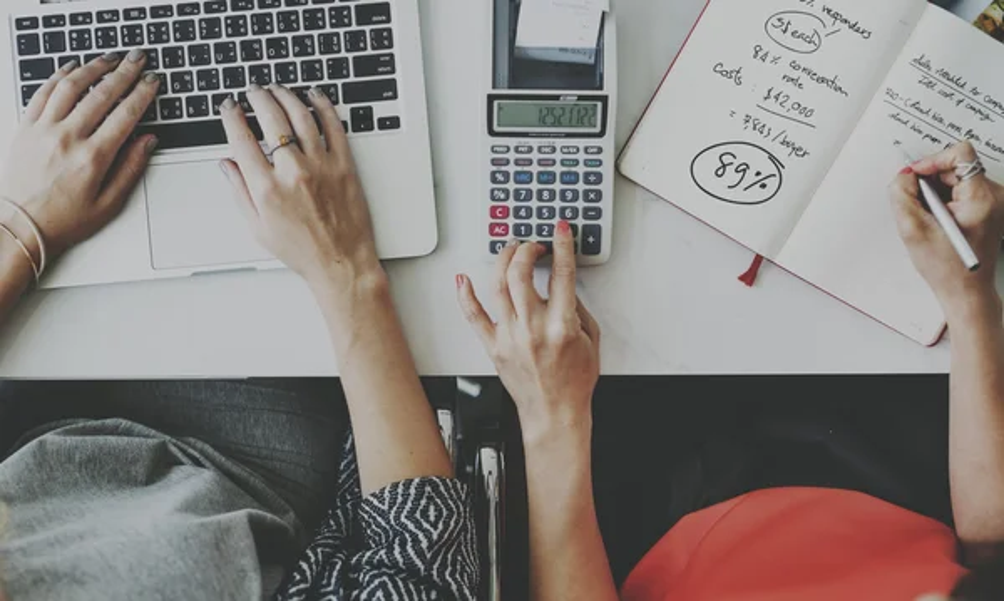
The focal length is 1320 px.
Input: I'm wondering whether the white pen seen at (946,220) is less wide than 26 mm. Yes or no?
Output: Yes
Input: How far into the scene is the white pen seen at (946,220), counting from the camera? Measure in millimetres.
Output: 914
